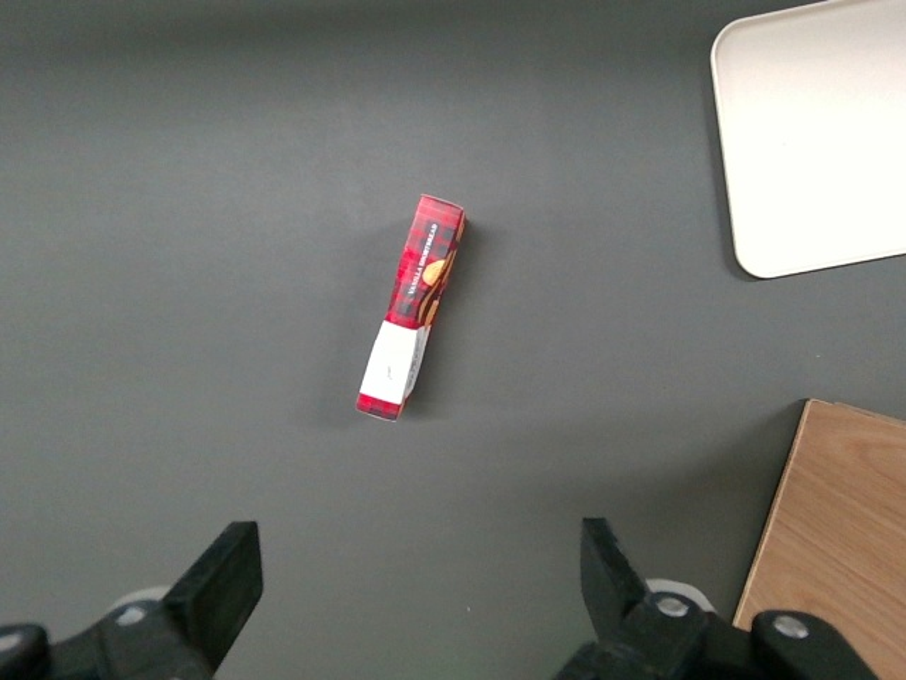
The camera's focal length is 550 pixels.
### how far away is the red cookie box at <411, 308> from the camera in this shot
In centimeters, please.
52.6

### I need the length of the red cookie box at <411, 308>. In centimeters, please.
22.2

